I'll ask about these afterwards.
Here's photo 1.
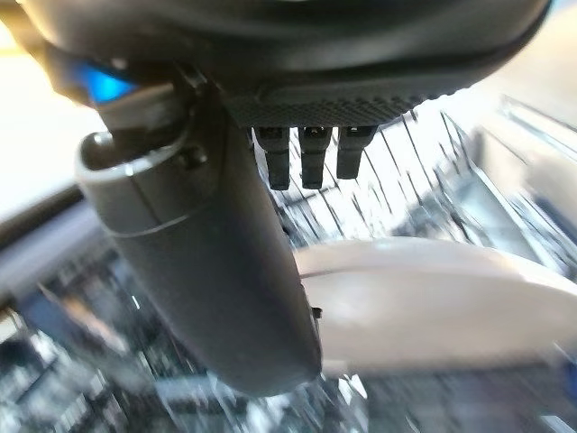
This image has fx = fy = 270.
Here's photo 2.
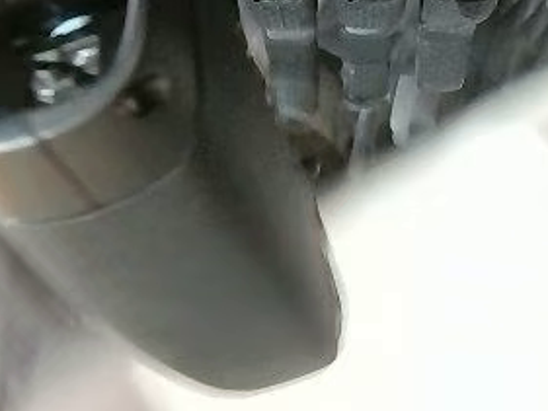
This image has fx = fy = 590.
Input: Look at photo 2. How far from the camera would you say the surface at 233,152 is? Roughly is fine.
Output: Around 3 inches
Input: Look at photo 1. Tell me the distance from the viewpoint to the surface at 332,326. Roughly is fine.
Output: Around 7 inches
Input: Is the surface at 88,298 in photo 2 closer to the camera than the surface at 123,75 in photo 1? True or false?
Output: False
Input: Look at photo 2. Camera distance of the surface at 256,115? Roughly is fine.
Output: Around 3 inches
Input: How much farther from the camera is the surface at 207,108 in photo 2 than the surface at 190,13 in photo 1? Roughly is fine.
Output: 1 inch
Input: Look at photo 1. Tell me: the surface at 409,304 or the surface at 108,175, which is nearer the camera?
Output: The surface at 108,175
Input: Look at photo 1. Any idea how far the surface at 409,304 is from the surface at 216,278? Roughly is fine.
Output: Around 6 inches
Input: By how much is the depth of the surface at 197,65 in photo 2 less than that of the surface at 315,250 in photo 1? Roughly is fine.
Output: 3 inches
